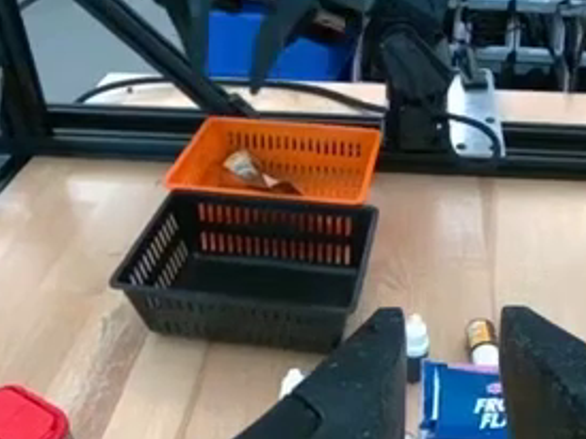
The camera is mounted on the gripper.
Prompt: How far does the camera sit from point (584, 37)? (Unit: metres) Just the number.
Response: 2.096

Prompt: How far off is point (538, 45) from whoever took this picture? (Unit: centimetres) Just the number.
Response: 222.9

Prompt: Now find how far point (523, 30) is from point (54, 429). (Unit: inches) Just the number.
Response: 87.4

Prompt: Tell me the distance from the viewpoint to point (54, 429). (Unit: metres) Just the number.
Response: 0.324

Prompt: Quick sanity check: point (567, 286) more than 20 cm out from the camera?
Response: yes

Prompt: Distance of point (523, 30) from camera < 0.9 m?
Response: no

